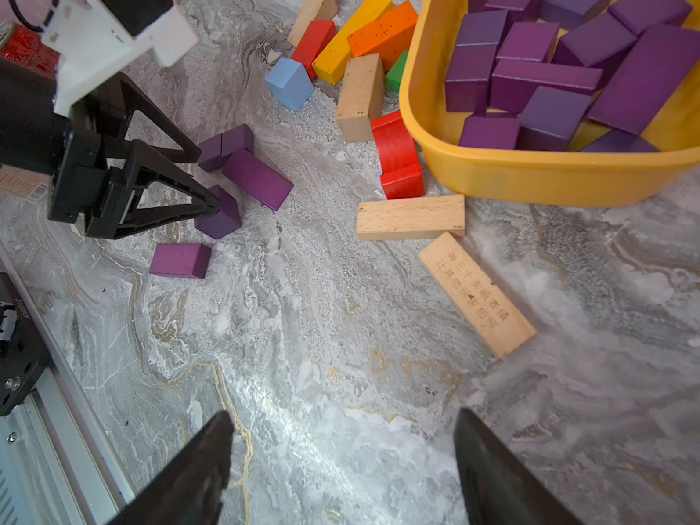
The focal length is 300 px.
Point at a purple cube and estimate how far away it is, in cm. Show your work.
Location: (181, 260)
Edges: (179, 277), (180, 244)
Apparent size = √((180 − 179)² + (277 − 244)²) = 33 px
Real size ≈ 3.0 cm
Distance from the camera = focal length × real size ÷ apparent size = 300 × 3.0 ÷ 33 = 27.3 cm
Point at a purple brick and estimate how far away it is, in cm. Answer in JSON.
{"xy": [667, 52], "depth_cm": 16.2}
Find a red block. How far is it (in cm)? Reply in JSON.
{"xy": [319, 34], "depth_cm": 30.7}
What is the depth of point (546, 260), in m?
0.183
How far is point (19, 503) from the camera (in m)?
0.272
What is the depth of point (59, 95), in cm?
17.1
